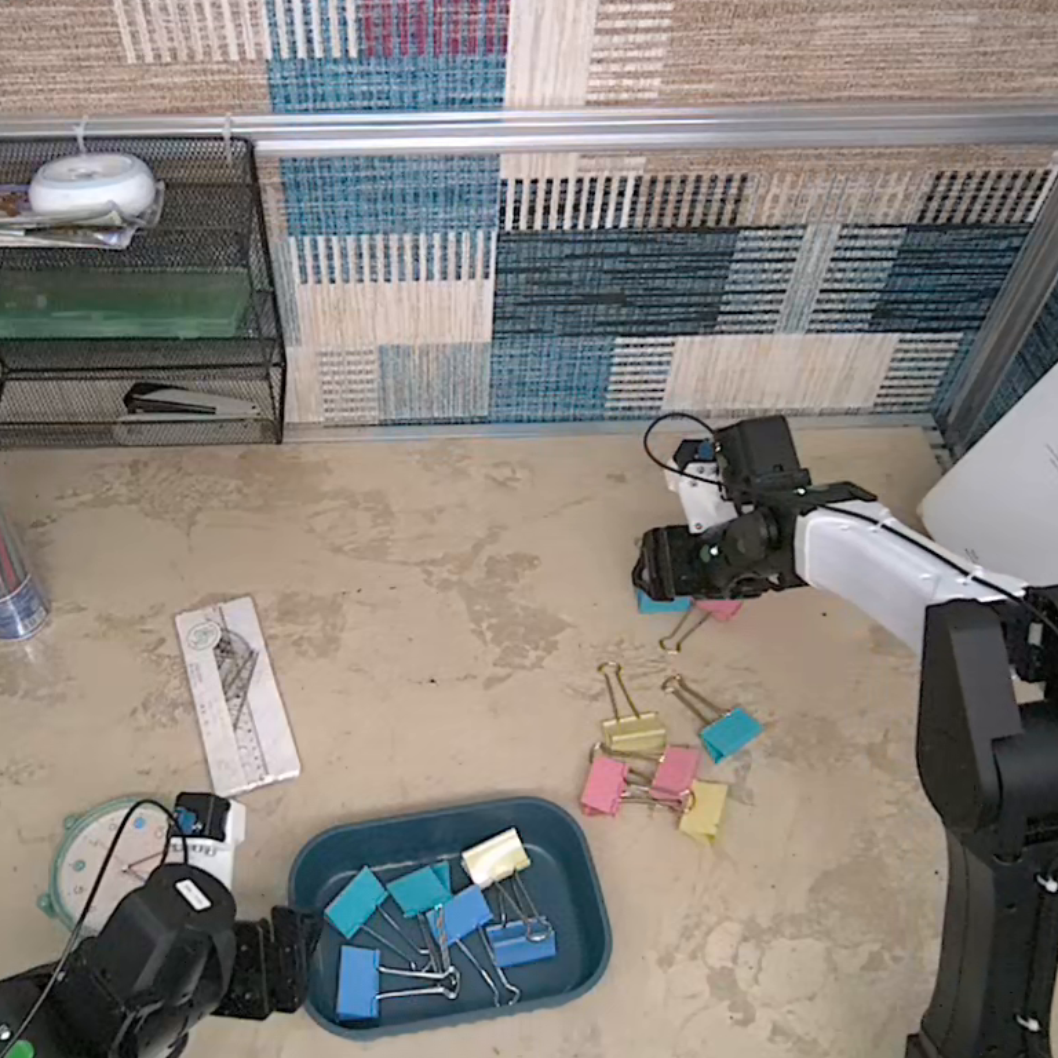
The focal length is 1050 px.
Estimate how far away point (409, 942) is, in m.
0.850
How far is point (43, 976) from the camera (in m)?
0.609
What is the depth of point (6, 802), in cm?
95.0
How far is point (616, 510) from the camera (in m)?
1.159
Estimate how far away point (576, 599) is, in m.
1.087
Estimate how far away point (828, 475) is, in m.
1.210
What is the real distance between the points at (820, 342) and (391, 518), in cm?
53.0
